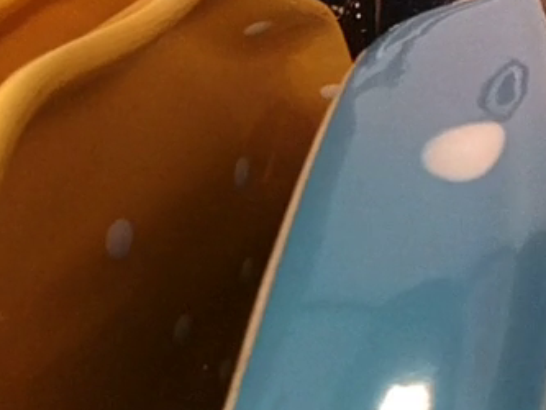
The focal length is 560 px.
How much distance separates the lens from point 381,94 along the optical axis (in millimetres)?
68

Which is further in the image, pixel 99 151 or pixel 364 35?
pixel 364 35

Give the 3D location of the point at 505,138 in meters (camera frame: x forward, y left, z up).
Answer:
(0.059, -0.026, 0.008)

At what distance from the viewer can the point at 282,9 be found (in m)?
0.109

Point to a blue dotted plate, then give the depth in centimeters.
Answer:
(410, 371), 5.0 centimeters

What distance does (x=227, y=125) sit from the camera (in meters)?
0.108

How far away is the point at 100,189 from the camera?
8.1 cm

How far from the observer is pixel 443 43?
7.2 cm

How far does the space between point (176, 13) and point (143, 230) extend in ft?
0.118

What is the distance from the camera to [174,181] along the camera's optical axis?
98 millimetres

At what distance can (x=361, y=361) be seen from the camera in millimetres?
52

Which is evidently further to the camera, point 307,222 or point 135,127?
point 135,127

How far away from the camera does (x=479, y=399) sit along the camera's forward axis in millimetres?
49

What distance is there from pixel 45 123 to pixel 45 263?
21mm

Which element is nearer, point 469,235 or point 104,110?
point 469,235

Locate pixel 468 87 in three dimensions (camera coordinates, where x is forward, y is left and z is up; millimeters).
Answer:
(65, -24, 15)

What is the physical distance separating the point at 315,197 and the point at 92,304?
0.044 m
